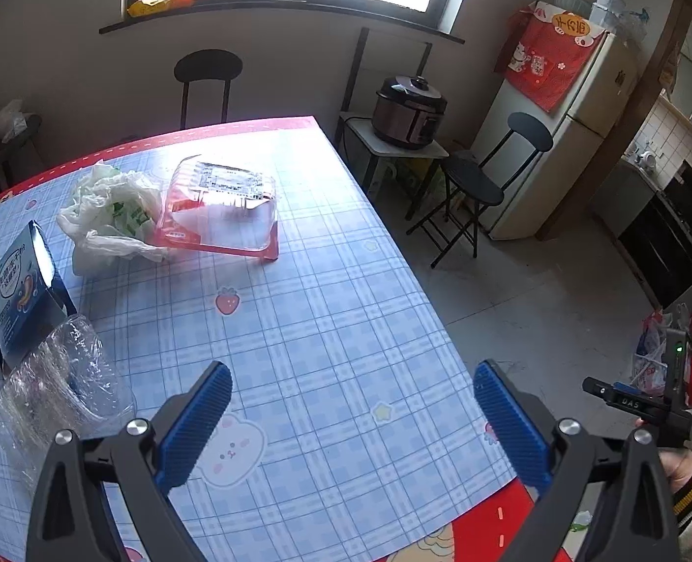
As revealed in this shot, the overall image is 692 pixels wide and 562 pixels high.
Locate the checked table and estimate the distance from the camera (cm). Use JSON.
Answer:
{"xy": [333, 318], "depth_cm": 29.5}

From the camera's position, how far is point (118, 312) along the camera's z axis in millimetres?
245

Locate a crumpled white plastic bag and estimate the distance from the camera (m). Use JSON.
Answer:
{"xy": [107, 216], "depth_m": 0.230}

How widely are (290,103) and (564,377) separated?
1.842m

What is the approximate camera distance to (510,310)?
1.337 m

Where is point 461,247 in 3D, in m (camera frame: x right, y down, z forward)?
(0.611, -0.180, 1.517)

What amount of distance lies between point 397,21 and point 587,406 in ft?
6.745

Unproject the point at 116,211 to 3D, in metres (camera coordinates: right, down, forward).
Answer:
(-0.236, -0.071, 0.239)

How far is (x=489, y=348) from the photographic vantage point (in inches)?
46.53

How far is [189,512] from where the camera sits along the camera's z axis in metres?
0.163

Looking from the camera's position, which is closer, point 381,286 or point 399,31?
point 381,286

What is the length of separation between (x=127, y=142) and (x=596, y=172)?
247.2 cm

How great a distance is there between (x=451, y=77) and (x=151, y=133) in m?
1.469

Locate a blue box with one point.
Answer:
(21,294)

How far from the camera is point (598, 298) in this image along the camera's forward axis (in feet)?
5.235

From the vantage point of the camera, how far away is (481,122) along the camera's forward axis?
5.173 ft

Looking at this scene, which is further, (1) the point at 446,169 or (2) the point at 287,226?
(1) the point at 446,169

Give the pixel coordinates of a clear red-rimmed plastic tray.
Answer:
(218, 211)

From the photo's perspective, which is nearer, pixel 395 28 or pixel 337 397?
pixel 337 397

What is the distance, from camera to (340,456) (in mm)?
220

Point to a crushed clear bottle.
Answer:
(58, 397)

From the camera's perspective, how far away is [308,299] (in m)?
0.301
